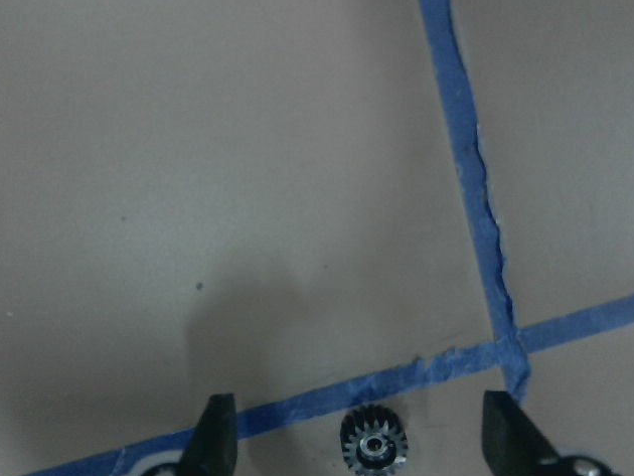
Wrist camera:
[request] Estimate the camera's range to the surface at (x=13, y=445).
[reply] About 15.8 cm
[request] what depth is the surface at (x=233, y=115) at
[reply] About 14.3 cm
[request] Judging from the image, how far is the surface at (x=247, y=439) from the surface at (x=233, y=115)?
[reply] About 10.8 cm
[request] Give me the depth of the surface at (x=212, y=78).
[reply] About 14.1 cm
